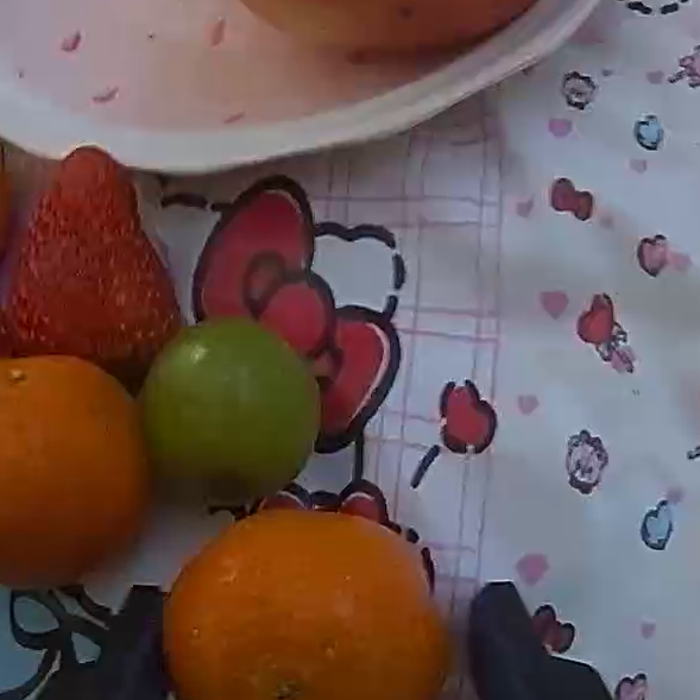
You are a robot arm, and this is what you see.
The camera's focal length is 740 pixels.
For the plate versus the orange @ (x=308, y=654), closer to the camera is the orange.
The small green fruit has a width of 30 mm.
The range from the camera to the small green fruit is 117 mm.
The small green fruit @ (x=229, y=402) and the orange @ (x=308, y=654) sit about 43 mm from each other.
